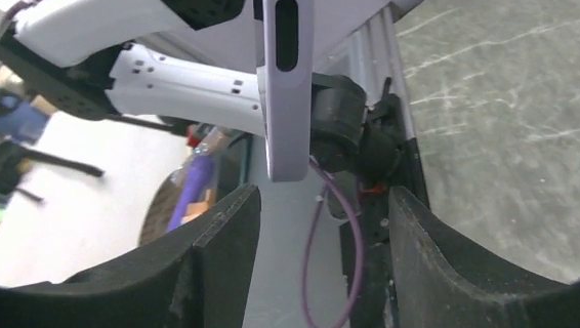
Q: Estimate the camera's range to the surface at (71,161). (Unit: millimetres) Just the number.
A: 2644
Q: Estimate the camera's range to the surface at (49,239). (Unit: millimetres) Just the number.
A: 2440
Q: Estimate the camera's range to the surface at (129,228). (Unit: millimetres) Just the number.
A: 2644
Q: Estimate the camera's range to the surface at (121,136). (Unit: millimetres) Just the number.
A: 2856
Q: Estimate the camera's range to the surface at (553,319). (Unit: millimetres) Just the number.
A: 38
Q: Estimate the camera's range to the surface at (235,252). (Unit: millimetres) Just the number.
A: 117
